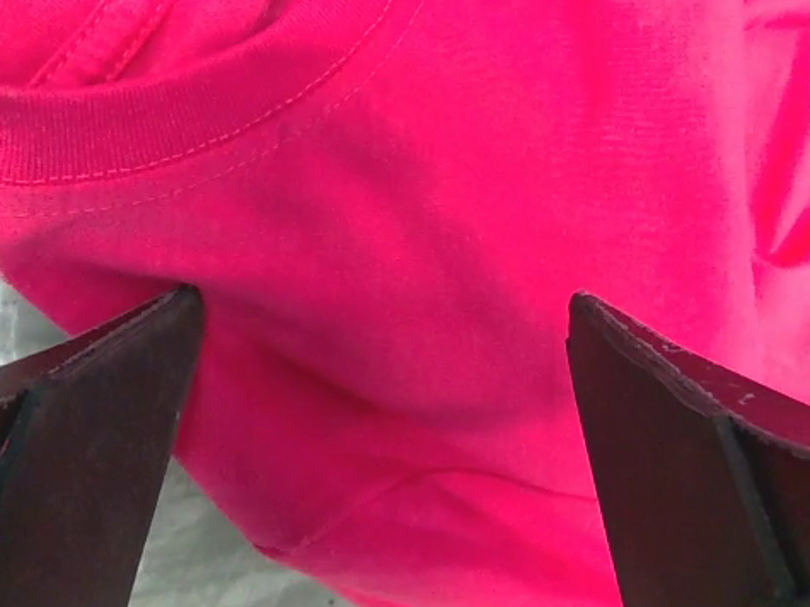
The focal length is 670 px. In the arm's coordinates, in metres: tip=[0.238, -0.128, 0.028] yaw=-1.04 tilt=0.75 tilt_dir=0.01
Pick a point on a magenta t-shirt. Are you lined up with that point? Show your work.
Magenta t-shirt: at (546, 154)
Spot straight below the gripper: (371, 297)
Error right in the image ~ 0.045 m
Error up in the image ~ 0.031 m
Image right, in the arm's axes = (cos(yaw), sin(yaw)) = (cos(-1.04), sin(-1.04)) = (0.506, -0.862)
Image up, in the arm's axes = (-sin(yaw), cos(yaw)) = (0.862, 0.506)
Move = error right * image right + error up * image up = 0.045 * (0.506, -0.862) + 0.031 * (0.862, 0.506) = (0.049, -0.023) m
New position = tip + move = (0.238, -0.128) + (0.049, -0.023) = (0.287, -0.151) m
Length of the move = sqrt(0.049**2 + (-0.023)**2) = 0.054 m
Lined up (within 0.02 m)? 0.054 >= 0.02, so no
